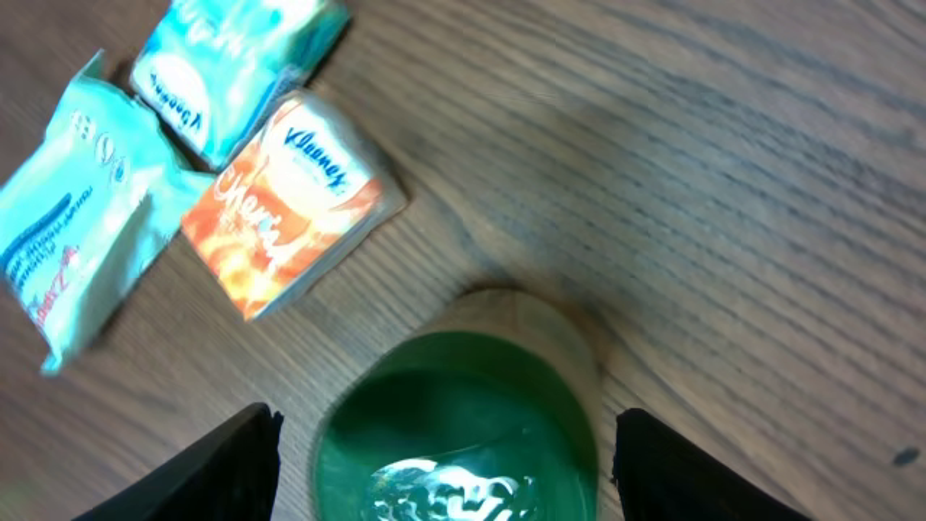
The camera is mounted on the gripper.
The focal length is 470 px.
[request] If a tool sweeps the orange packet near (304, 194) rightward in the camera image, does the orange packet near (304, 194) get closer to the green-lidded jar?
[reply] yes
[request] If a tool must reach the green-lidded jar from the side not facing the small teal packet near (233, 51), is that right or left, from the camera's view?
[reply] right
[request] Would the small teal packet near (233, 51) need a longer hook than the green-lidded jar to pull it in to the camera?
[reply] yes
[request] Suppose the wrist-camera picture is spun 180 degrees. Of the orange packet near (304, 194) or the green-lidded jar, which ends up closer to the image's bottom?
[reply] the orange packet
